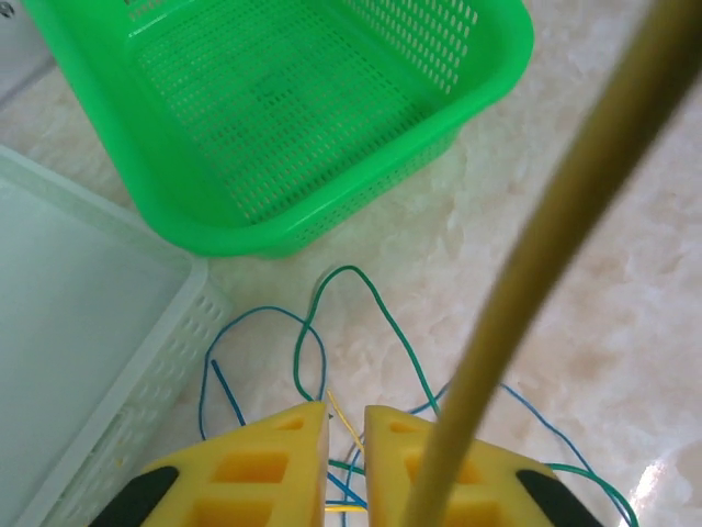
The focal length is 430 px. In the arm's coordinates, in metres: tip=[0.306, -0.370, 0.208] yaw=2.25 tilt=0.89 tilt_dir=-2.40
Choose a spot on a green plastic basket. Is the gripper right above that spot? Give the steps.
Green plastic basket: at (252, 120)
Where the gripper would land: (370, 451)
Offset right in the picture ≈ -0.097 m
Offset up in the picture ≈ 0.263 m
Picture right, in the arm's axes = (cos(yaw), sin(yaw)) = (cos(2.25), sin(2.25)) = (-0.628, 0.778)
Picture up, in the arm's axes = (-sin(yaw), cos(yaw)) = (-0.778, -0.628)
Move = offset right * picture right + offset up * picture up = -0.097 * (-0.628, 0.778) + 0.263 * (-0.778, -0.628) = (-0.144, -0.241) m
New position = tip + move = (0.306, -0.370) + (-0.144, -0.241) = (0.162, -0.611) m
Distance to move = sqrt((-0.144)^2 + (-0.241)^2) = 0.281 m
Lined up (within 0.02 m)? 0.281 >= 0.02, so no
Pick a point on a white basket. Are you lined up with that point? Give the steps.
White basket: at (123, 279)
Where the gripper would land: (370, 451)
Offset right in the picture ≈ -0.188 m
Offset up in the picture ≈ 0.121 m
Picture right, in the arm's axes = (cos(yaw), sin(yaw)) = (cos(2.25), sin(2.25)) = (-0.628, 0.778)
Picture up, in the arm's axes = (-sin(yaw), cos(yaw)) = (-0.778, -0.628)
Move = offset right * picture right + offset up * picture up = -0.188 * (-0.628, 0.778) + 0.121 * (-0.778, -0.628) = (0.024, -0.222) m
New position = tip + move = (0.306, -0.370) + (0.024, -0.222) = (0.330, -0.592) m
Distance to move = sqrt(0.024^2 + (-0.222)^2) = 0.223 m
Lined up (within 0.02 m)? 0.223 >= 0.02, so no
